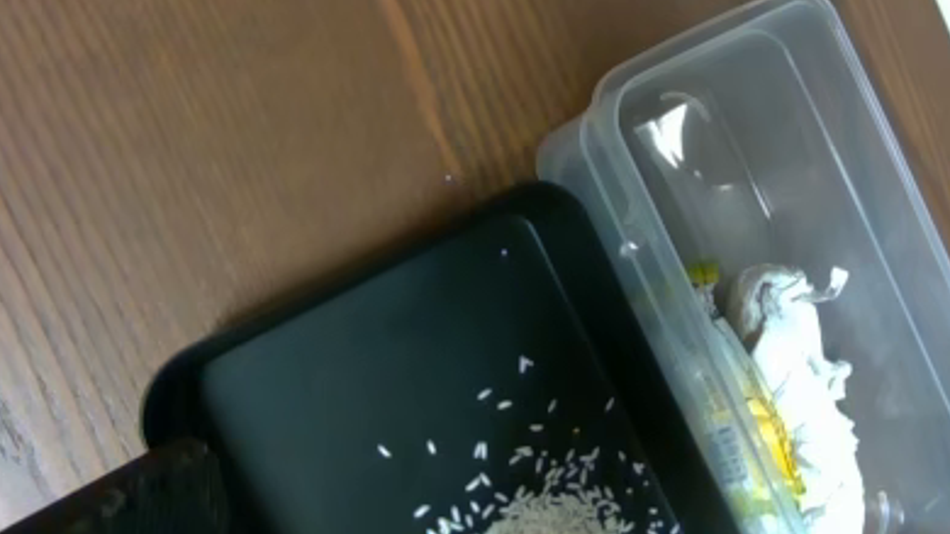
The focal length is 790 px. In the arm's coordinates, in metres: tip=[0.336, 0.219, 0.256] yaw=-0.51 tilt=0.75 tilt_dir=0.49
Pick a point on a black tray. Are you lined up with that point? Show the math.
Black tray: pixel (356, 374)
Spot straight below the gripper: (300, 363)
Error right in the picture ≈ 0.022 m
Error up in the picture ≈ -0.005 m
Picture right, in the arm's axes = (cos(yaw), sin(yaw)) = (cos(-0.51), sin(-0.51)) = (0.873, -0.488)
Picture up, in the arm's axes = (-sin(yaw), cos(yaw)) = (0.488, 0.873)
Move = error right * picture right + error up * picture up = 0.022 * (0.873, -0.488) + (-0.005) * (0.488, 0.873) = (0.017, -0.015) m
Target = tip + move = (0.336, 0.219) + (0.017, -0.015) = (0.353, 0.204) m
Length of the move = sqrt(0.017^2 + (-0.015)^2) = 0.023 m
Lined up (within 0.02 m)? 0.023 >= 0.02, so no
